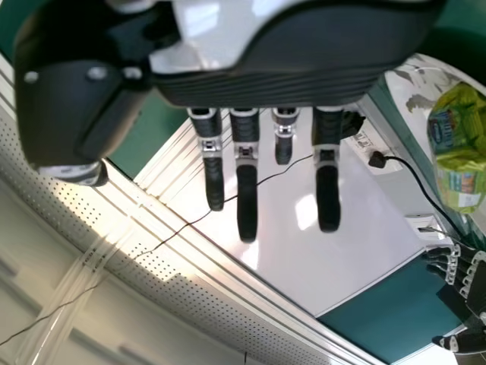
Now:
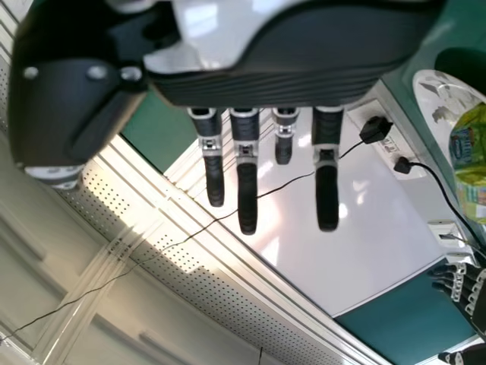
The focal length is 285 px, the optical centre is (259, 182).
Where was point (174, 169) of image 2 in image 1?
[143, 175]
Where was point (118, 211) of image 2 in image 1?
[90, 220]
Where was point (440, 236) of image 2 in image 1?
[419, 229]
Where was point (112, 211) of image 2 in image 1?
[84, 221]
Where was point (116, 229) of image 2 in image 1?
[89, 239]
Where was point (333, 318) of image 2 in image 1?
[317, 319]
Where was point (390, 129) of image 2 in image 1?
[363, 123]
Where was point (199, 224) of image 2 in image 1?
[171, 229]
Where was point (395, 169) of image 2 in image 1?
[370, 164]
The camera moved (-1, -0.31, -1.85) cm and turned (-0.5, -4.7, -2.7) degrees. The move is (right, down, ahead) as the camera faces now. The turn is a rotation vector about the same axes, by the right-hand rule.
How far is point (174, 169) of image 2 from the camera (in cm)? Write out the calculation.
Same point in image 1: (143, 175)
Lens distortion: too large to triangulate
Depth ~ 75.9 cm
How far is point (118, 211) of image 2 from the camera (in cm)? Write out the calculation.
Same point in image 1: (90, 220)
Lens distortion: too large to triangulate
Depth ~ 83.5 cm
